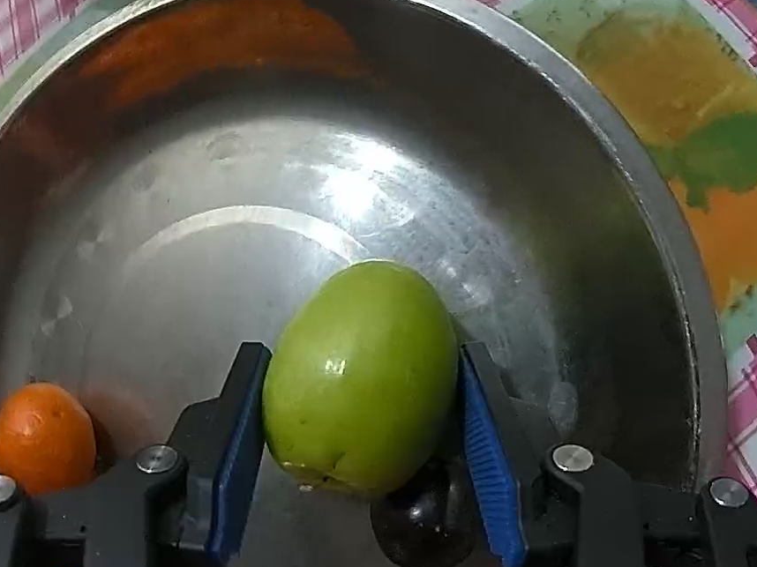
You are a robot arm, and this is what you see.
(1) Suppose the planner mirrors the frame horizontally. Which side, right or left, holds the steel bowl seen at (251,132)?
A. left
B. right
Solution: B. right
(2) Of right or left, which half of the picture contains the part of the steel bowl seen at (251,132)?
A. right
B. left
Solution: B. left
